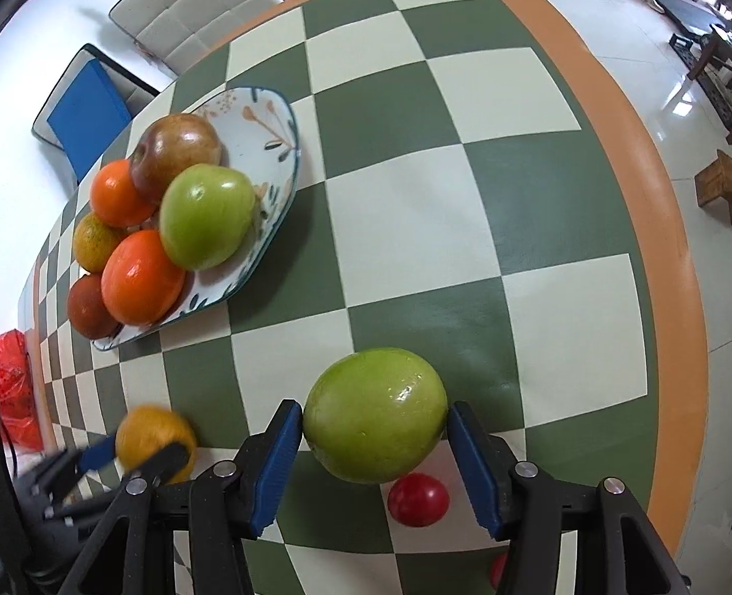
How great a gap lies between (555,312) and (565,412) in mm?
50

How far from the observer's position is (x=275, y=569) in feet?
0.543

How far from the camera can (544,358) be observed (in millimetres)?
131

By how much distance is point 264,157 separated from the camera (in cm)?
17.7

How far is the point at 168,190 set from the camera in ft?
0.451

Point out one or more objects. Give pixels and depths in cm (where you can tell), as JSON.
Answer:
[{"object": "red bag", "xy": [11, 388]}, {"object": "green apple", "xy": [375, 414], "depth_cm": 9.4}]

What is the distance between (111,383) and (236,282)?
9.00 inches

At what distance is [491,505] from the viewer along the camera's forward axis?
58 mm

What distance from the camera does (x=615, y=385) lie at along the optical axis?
117 mm

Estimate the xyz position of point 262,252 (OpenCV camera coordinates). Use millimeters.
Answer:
(-51, -23, 149)

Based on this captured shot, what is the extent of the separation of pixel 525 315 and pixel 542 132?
0.104 meters

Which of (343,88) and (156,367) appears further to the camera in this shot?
(156,367)

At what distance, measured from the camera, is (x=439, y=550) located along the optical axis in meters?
0.135

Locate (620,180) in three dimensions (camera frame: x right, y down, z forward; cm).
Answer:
(13.7, -6.8, 12.2)

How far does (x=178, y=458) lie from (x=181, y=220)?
13.1cm

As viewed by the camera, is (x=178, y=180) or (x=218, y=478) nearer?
(x=218, y=478)

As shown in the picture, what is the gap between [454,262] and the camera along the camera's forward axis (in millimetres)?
148
